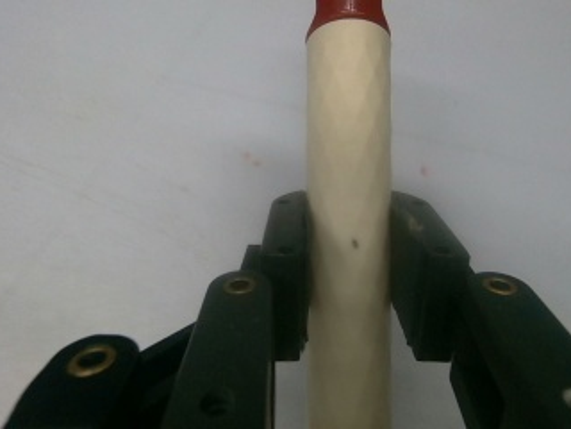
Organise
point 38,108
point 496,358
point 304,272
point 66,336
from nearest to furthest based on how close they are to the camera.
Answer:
point 496,358 → point 304,272 → point 66,336 → point 38,108

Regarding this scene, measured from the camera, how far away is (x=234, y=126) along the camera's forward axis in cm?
18.3

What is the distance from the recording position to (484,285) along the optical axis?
7.0 cm

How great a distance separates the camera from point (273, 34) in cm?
21.0

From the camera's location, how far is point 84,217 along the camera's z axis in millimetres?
168

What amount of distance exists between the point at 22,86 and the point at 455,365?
237 millimetres

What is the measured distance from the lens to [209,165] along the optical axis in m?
0.17

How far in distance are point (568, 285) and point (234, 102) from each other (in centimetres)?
16.0

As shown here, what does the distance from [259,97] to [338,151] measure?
0.354ft

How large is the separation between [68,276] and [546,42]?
0.25 metres

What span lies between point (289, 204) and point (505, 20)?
182 millimetres

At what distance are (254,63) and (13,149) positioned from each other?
0.12m

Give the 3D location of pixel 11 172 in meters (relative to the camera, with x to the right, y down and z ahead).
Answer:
(-0.123, -0.019, 0.183)

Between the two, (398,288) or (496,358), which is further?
(398,288)

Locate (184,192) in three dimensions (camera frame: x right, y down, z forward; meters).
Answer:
(-0.042, -0.009, 0.169)

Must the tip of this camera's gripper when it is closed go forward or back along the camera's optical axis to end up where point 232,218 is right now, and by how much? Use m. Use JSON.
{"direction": "forward", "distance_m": 0.049}

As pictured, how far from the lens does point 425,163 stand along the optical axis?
0.533ft

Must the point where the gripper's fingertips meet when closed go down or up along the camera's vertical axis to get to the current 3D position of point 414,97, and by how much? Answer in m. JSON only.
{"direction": "up", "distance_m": 0.062}

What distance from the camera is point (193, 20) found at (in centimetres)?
22.3

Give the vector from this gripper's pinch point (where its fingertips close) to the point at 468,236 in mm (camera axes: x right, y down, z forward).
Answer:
(53, 2, 34)

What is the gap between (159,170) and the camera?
175 mm

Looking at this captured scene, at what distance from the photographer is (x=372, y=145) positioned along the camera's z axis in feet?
0.30

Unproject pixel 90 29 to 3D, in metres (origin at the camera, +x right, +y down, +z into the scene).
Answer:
(-0.110, -0.105, 0.227)

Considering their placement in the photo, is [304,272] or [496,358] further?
[304,272]

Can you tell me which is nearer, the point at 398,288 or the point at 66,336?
the point at 398,288

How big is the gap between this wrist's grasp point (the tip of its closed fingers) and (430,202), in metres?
0.06

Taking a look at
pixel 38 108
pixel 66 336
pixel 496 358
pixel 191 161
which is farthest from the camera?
pixel 38 108
